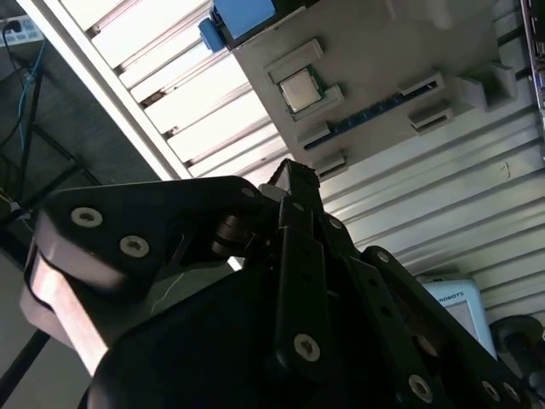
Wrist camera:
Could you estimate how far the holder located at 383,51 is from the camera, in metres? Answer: approx. 0.315 metres
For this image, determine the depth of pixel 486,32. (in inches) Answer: approx. 12.0 inches
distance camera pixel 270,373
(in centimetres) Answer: approx. 6.3 centimetres
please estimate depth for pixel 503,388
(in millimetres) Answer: approx. 85 millimetres
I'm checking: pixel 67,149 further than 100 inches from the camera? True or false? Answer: false
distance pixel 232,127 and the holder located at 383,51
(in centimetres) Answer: approx. 16.8 centimetres
